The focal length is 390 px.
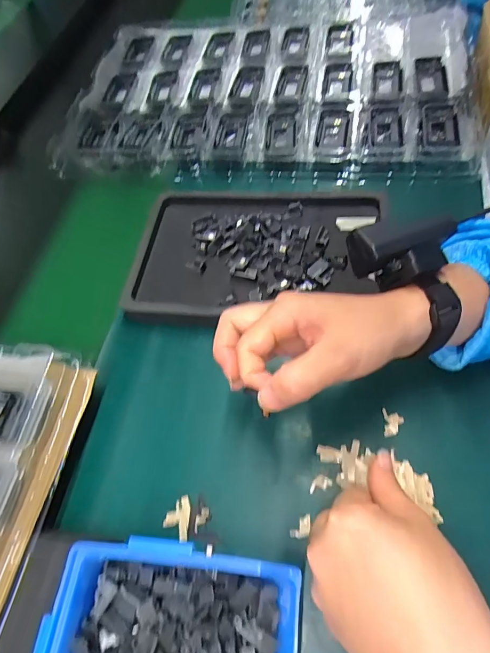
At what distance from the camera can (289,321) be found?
0.23 m

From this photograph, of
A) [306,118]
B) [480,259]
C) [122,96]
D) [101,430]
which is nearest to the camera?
[480,259]

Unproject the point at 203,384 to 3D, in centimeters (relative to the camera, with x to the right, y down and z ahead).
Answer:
(-3.6, 5.1, 34.8)

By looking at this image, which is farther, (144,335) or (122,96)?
(122,96)

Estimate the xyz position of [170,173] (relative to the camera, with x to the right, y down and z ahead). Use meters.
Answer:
(-0.088, -0.182, 0.477)

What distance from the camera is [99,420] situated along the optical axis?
1.126ft

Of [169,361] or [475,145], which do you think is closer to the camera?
[169,361]

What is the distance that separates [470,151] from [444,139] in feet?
0.11

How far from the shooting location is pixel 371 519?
0.19 m

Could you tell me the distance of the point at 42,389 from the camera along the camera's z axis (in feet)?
0.98

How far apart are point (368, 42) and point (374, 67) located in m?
0.07

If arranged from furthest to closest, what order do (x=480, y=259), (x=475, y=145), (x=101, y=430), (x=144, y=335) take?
(x=475, y=145) > (x=144, y=335) > (x=101, y=430) > (x=480, y=259)

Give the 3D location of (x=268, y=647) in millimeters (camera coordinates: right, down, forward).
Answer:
(14, 179, 217)

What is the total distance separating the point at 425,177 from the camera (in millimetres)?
412

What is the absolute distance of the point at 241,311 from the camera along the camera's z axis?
266 mm

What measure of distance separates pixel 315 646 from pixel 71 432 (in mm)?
224

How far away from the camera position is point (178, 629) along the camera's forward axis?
0.23m

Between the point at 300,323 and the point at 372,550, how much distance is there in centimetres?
12.2

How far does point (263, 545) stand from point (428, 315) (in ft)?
0.63

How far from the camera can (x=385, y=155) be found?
1.360 feet

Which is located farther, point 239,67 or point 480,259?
point 239,67

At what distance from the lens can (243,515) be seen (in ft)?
0.94

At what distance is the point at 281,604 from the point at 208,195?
366 mm
